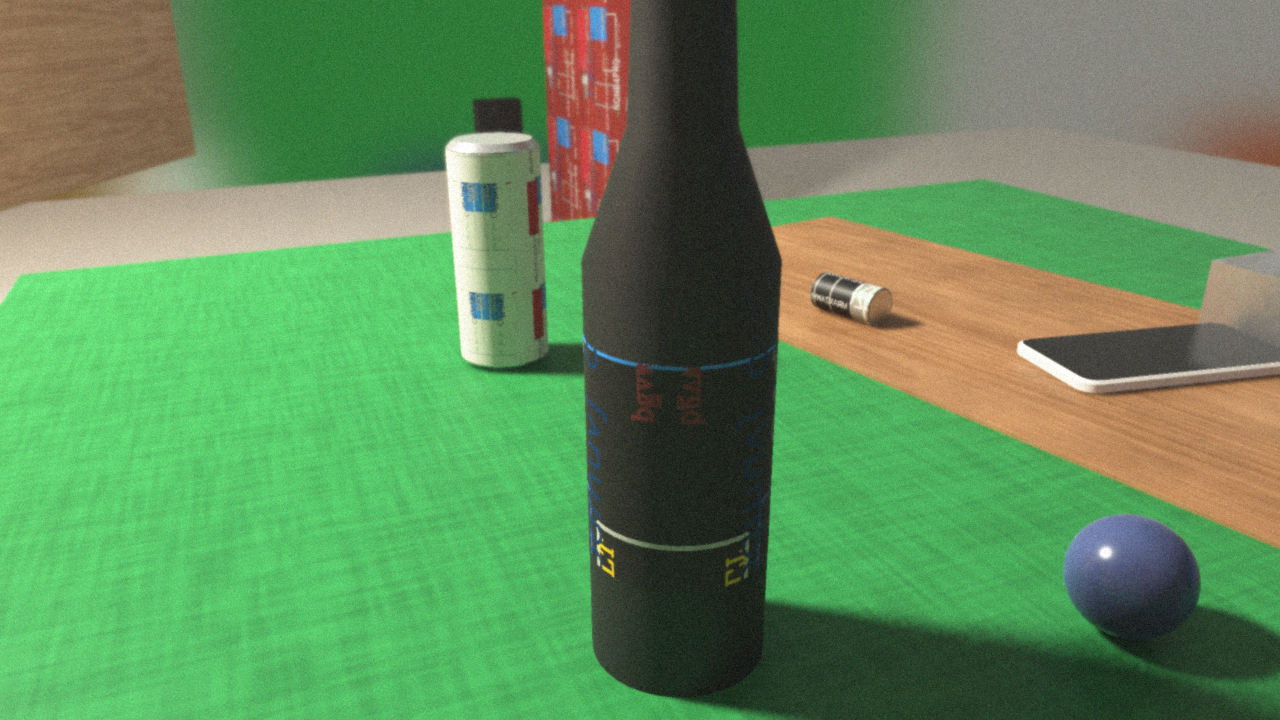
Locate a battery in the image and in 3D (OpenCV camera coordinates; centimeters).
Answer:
(851, 298), at (14.1, -4.1, 63.6)

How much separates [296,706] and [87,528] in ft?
0.547

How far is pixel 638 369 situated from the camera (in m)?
0.271

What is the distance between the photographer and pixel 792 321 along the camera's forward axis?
648mm

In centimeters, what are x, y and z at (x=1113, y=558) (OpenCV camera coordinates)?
(15.8, 6.6, 31.9)

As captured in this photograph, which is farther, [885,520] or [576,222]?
[576,222]

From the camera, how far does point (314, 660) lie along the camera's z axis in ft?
1.074

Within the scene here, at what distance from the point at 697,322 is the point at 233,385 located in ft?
1.268

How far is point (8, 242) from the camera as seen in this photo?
11.800 feet

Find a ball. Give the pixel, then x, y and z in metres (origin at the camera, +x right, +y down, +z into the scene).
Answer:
(1132, 577), at (0.162, 0.072, 0.315)

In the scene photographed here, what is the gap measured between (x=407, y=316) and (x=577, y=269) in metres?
0.162

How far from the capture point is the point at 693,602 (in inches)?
11.66

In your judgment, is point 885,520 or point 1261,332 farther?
point 1261,332

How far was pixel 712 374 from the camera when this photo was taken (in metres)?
0.269

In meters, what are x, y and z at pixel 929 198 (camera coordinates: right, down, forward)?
(0.311, -0.174, 1.028)

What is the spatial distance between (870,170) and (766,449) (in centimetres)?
483.2

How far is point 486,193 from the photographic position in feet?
1.740

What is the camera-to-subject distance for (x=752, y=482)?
291 mm

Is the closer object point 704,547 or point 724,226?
point 724,226
